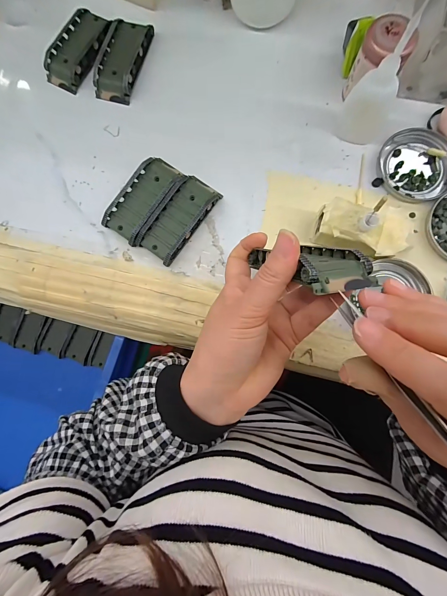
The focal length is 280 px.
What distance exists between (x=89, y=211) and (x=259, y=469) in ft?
1.002

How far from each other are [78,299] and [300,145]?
295 millimetres

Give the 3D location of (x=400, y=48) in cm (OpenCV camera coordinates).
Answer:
(13.9, -19.6, 21.9)

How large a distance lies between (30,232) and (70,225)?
4.6 centimetres

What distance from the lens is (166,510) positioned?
0.163 meters

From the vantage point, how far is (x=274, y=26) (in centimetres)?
33.7

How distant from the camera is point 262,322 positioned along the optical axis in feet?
0.562

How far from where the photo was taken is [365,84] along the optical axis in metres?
0.255

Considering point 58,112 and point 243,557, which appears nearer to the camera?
point 243,557

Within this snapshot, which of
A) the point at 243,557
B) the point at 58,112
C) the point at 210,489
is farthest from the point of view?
the point at 58,112

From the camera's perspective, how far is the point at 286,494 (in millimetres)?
181

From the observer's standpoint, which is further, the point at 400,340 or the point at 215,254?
the point at 215,254

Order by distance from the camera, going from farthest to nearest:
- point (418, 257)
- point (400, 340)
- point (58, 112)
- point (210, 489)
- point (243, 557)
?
point (58, 112) > point (418, 257) > point (210, 489) > point (243, 557) > point (400, 340)

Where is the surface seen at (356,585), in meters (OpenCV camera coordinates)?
(0.070, 0.153, 0.148)

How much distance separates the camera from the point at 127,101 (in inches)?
12.89

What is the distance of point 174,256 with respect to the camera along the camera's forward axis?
297 mm

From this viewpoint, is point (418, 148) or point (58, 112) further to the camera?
point (58, 112)

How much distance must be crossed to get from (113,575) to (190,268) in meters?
0.234

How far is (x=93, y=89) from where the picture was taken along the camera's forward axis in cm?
33.4

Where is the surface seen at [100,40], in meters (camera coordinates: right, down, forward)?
(-0.144, -0.300, 0.325)

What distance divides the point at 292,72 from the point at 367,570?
44.4cm

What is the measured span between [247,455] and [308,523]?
5.3cm

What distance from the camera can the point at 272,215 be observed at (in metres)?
0.298
